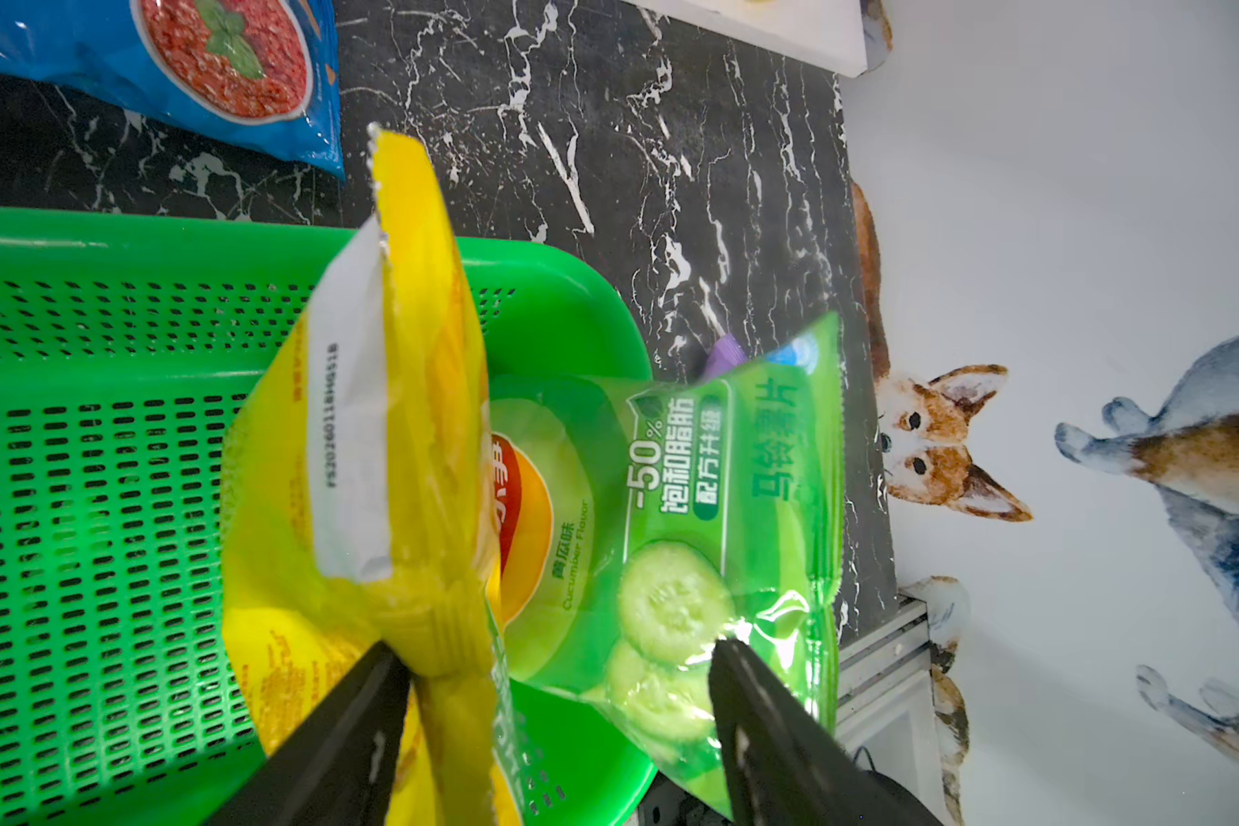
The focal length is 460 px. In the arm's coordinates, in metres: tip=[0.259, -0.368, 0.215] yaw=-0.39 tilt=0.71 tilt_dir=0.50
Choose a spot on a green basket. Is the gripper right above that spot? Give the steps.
Green basket: pixel (60, 236)
Where the gripper would land: (402, 516)
Gap right in the picture ~ -0.116 m
Gap up in the picture ~ 0.101 m
Picture right, in the arm's axes = (cos(yaw), sin(yaw)) = (cos(-0.39), sin(-0.39)) = (0.925, -0.380)
Picture up, in the arm's axes = (-sin(yaw), cos(yaw)) = (0.380, 0.925)
Move = gap right * picture right + gap up * picture up = -0.116 * (0.925, -0.380) + 0.101 * (0.380, 0.925) = (-0.069, 0.138) m
Goal = tip + move = (0.259, -0.368) + (-0.069, 0.138) = (0.190, -0.230) m
Distance to move = sqrt((-0.069)**2 + 0.138**2) = 0.154 m
Lined up (within 0.02 m)? 0.154 >= 0.02, so no
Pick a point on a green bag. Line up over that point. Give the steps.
Green bag: pixel (705, 486)
Where the gripper would land: (402, 516)
Gap right in the picture ~ 0.070 m
Gap up in the picture ~ 0.028 m
Picture right, in the arm's axes = (cos(yaw), sin(yaw)) = (cos(-0.39), sin(-0.39)) = (0.925, -0.380)
Picture up, in the arm's axes = (-sin(yaw), cos(yaw)) = (0.380, 0.925)
Move = gap right * picture right + gap up * picture up = 0.070 * (0.925, -0.380) + 0.028 * (0.380, 0.925) = (0.075, -0.001) m
Goal = tip + move = (0.259, -0.368) + (0.075, -0.001) = (0.334, -0.369) m
Distance to move = sqrt(0.075**2 + (-0.001)**2) = 0.075 m
Lined up before moving (within 0.02 m)? 0.075 >= 0.02, so no
